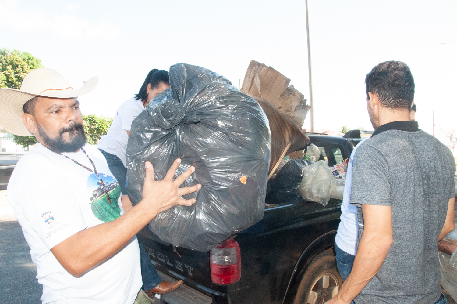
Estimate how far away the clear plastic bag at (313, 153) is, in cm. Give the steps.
Edges: (313, 143), (313, 162)
Actual size ≈ 21.5 cm
Apparent size = 162 − 143 = 19 px
Focal length ≈ 300 px
Depth = focal length × actual size ÷ apparent size = 300 × 21.5 ÷ 19 = 339.5 cm
